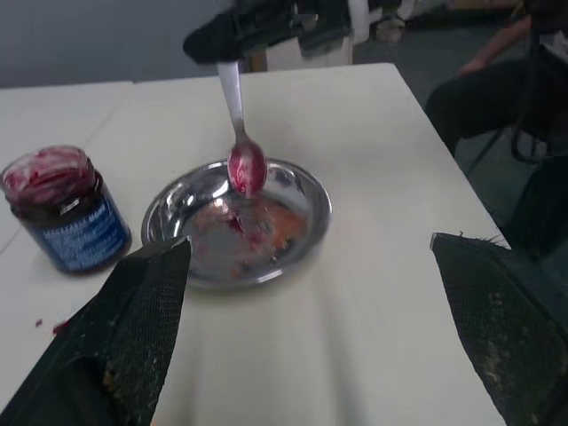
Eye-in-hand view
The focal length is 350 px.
[request] Tell me the distance from the viewpoint to the smeared dish near <307, 190>. Spell it out.
[reply] Twenty-eight centimetres.
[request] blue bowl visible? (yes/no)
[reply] No.
